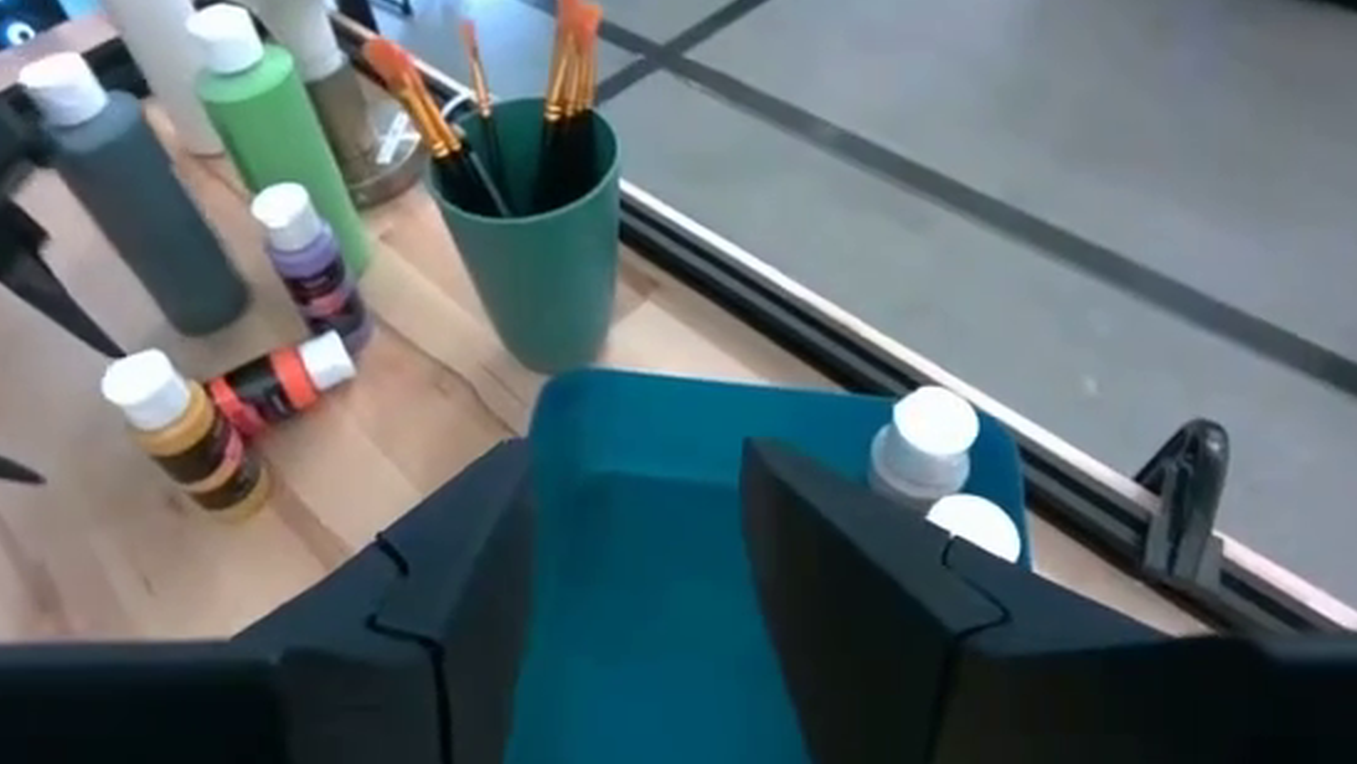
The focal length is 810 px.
From the camera's view, which of the two is not the rightmost: the teal cup or the tall grey bottle at x=140, y=177? the tall grey bottle
If you number the objects in this photo along a horizontal line so that the teal cup gets a larger number than the tall grey bottle at x=140, y=177, do you start counting from the left or right? left
If this photo were flipped upside down, would the green bottle at x=274, y=110 appear below the teal cup? yes
